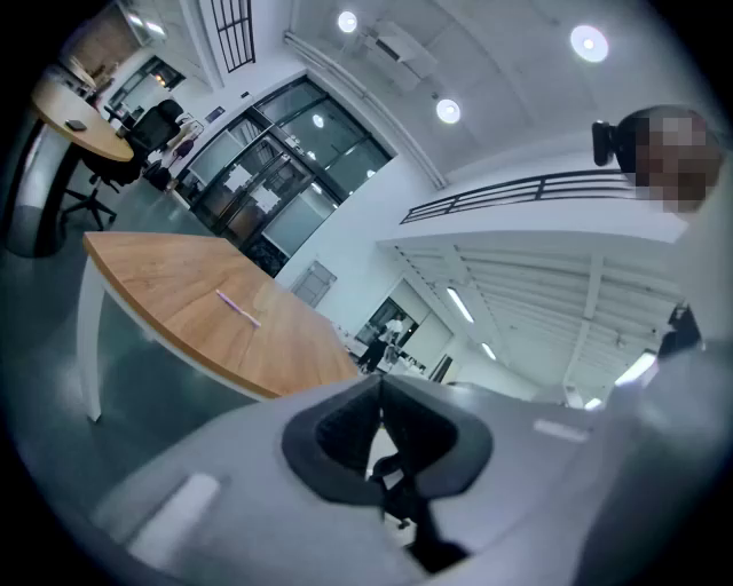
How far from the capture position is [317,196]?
3311 mm

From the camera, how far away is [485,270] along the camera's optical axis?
89.15 inches

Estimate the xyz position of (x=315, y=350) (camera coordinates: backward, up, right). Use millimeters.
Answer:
(-649, -238, -223)

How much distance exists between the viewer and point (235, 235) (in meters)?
2.814

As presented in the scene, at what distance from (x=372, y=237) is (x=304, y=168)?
82.43 inches

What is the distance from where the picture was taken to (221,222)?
103.13 inches

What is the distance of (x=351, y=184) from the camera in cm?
350.5

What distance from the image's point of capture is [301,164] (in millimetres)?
2988

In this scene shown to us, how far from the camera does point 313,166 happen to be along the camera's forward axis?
3052 millimetres

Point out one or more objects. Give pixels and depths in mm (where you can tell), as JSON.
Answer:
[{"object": "toothbrush", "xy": [237, 308], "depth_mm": 457}, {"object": "table", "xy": [160, 280]}]

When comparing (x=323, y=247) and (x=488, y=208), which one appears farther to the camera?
(x=323, y=247)

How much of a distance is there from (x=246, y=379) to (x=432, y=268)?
3582 mm

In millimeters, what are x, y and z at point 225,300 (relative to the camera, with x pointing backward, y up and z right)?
(-437, -29, -450)

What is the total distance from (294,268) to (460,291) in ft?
10.784

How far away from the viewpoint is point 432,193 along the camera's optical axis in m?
3.939

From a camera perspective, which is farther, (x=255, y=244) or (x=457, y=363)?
(x=457, y=363)

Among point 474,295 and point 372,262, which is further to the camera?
point 372,262

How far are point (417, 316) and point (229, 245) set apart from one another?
440.4cm
